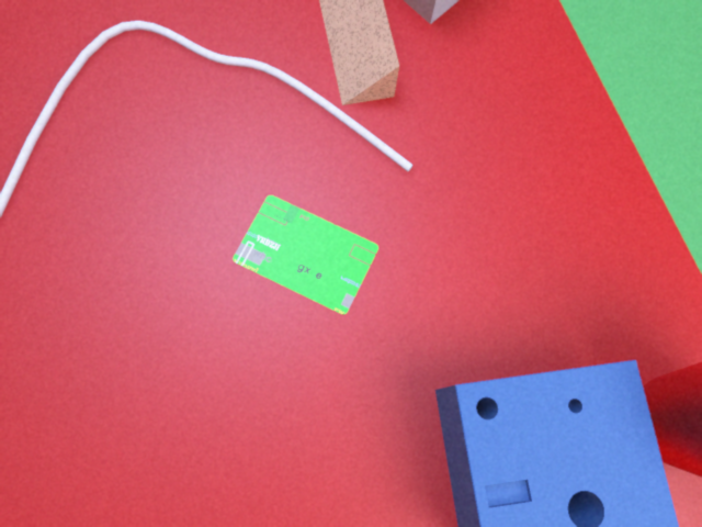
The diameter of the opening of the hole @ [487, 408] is 12 millimeters.
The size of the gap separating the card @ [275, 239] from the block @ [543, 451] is 76 millimeters.
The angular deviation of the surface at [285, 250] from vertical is 90 deg.
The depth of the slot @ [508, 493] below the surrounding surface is 5 millimeters.
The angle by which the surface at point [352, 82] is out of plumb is 45 deg.
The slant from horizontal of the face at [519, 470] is 0 deg.
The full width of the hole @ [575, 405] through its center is 8 millimeters.
